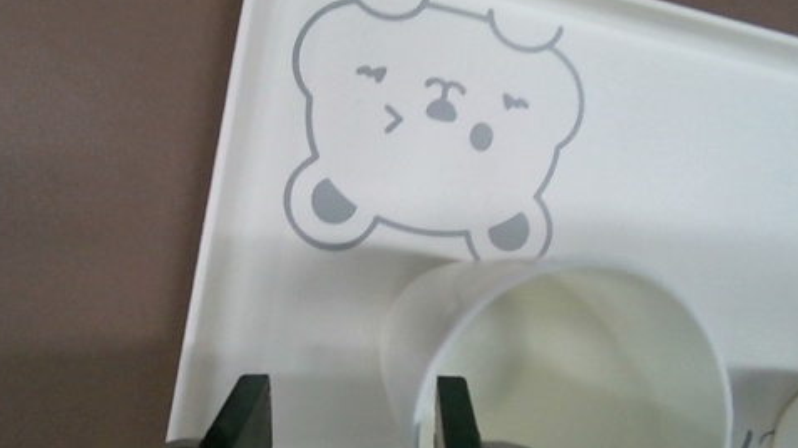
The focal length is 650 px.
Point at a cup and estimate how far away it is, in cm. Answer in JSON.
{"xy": [593, 370], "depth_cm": 21.2}
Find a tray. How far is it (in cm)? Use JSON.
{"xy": [733, 157], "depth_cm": 24.4}
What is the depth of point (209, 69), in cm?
20.6
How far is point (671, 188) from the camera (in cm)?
23.8
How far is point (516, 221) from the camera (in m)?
0.225
